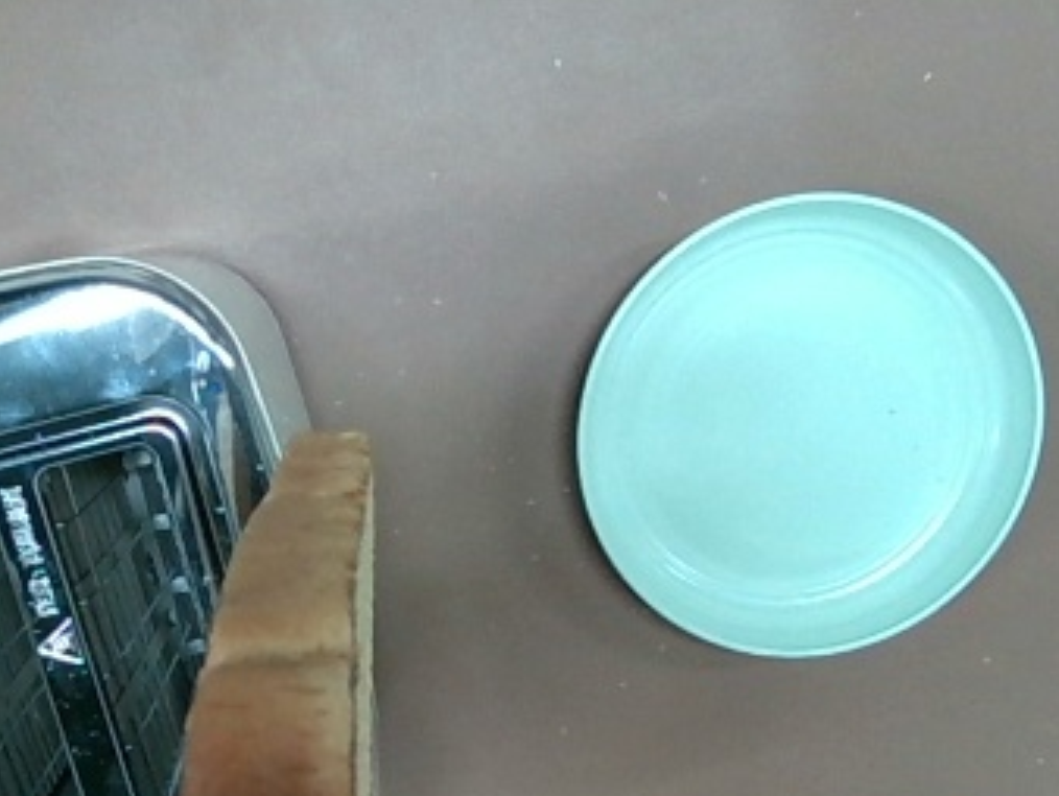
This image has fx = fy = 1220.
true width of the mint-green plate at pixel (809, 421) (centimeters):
20
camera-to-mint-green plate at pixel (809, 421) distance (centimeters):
53
